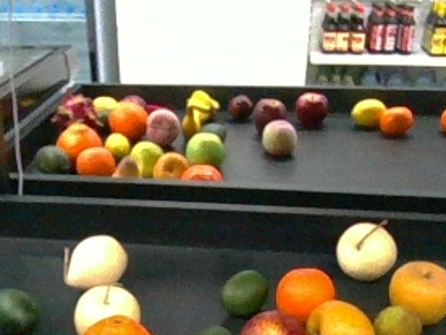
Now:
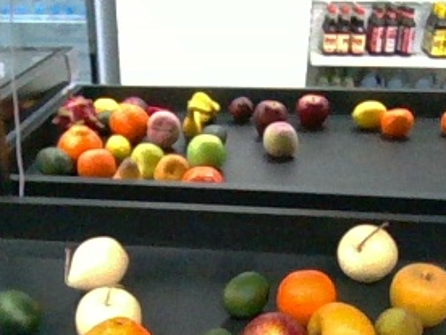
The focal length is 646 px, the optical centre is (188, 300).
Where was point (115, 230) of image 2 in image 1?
[114, 229]
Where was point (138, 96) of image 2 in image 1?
[137, 94]
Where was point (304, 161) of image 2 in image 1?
[303, 159]
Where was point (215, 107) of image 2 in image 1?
[214, 105]
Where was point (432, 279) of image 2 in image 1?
[431, 277]
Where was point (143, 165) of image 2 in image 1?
[142, 164]
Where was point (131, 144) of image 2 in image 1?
[130, 143]
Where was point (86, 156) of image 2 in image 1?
[85, 154]
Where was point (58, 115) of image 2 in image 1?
[58, 114]
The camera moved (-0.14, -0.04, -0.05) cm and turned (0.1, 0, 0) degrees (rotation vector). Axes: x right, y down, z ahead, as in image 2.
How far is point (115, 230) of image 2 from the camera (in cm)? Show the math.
Same point in image 1: (114, 229)
Lens distortion: small
With the camera's turn undone = (114, 229) rotated by (-0.1, 0, 0) degrees = (114, 230)
Shift in x = 114 - 115 = -1 px, too small to triangulate
Depth ~ 106.9 cm
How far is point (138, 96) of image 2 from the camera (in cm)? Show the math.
Same point in image 1: (137, 94)
Lens distortion: small
With the camera's turn undone = (137, 94) rotated by (-0.1, 0, 0) degrees = (137, 95)
Shift in x = 137 - 138 = -1 px, too small to triangulate
Depth ~ 192.0 cm
